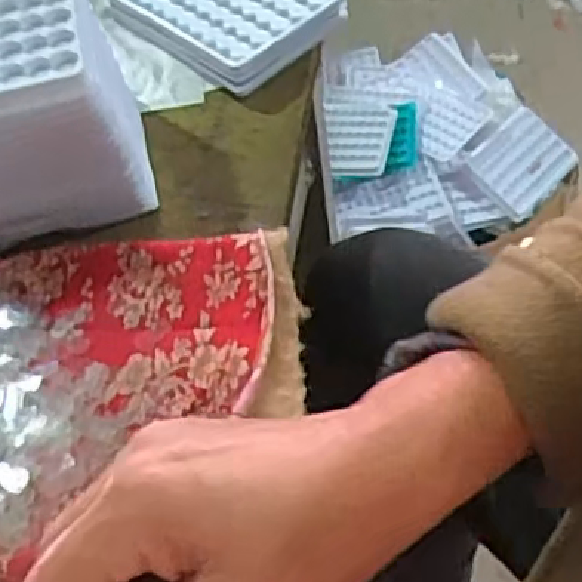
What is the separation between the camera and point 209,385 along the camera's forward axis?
37.5cm

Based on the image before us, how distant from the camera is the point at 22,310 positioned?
407 millimetres

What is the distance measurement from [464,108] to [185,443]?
0.77m

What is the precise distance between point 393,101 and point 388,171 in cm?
9.7

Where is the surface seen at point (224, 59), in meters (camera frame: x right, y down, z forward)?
(-0.038, -0.131, 0.489)

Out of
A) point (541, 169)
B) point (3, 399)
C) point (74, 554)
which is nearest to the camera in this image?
point (74, 554)

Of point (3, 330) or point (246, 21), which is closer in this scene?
point (3, 330)

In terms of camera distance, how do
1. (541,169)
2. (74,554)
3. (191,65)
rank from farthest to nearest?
1. (541,169)
2. (191,65)
3. (74,554)

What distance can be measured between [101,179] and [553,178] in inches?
26.28

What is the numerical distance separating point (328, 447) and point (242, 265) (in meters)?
0.15

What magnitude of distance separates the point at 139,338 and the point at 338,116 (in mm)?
614

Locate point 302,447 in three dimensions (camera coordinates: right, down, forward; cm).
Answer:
(0.4, 4.9, 27.1)

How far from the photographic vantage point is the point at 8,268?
1.372ft

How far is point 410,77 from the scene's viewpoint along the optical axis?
1.00m

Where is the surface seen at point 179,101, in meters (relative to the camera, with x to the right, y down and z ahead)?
(-0.064, -0.109, 0.500)

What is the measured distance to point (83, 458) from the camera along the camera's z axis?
361mm

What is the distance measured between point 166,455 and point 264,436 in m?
0.03

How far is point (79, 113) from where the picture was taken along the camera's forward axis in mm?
384

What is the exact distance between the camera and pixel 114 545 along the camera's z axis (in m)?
0.25

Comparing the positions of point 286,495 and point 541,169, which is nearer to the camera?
point 286,495

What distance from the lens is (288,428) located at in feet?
0.92

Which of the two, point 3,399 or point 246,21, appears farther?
point 246,21

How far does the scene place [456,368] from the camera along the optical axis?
11.03 inches
